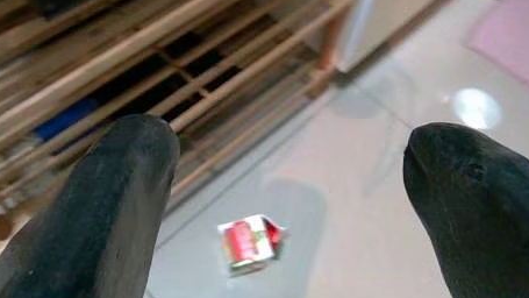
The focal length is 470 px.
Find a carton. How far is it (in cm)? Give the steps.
Position in the image: (248, 243)
Edge pixels: (225, 250), (284, 233)
Size in the image = √((284 − 225)² + (250 − 233)²) = 61 px
True size ≈ 9.6 cm
Distance = focal length × true size ÷ size in the image = 470 × 9.6 ÷ 61 = 74.0 cm
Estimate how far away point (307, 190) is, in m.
0.837
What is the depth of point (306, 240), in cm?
79.1
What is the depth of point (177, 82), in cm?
65.8
